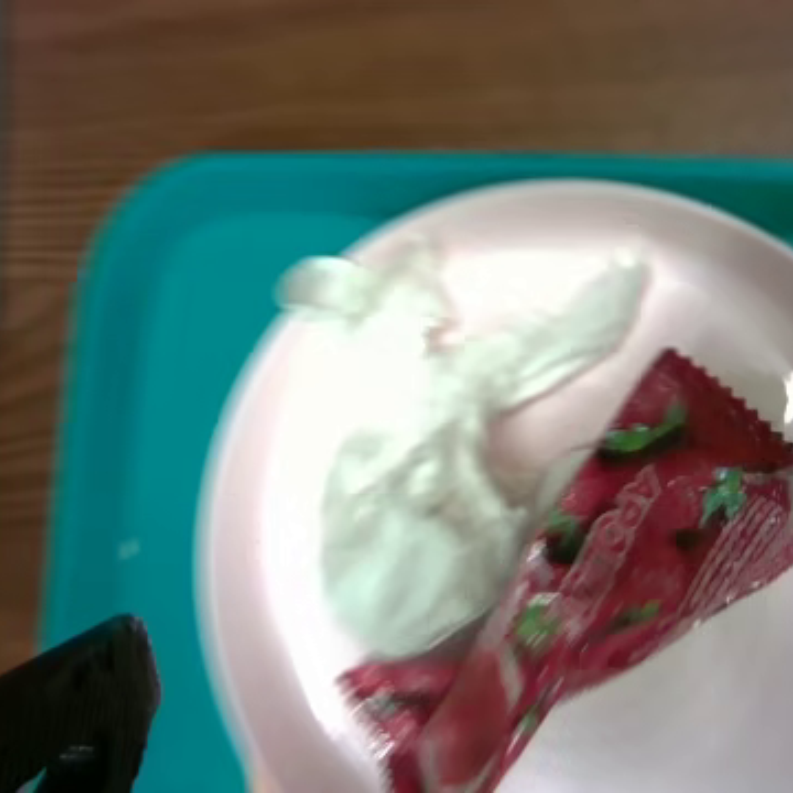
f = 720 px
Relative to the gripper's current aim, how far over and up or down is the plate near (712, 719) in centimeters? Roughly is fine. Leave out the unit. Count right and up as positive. (+5, -6)
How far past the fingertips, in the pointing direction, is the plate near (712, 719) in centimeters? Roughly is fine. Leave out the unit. 5
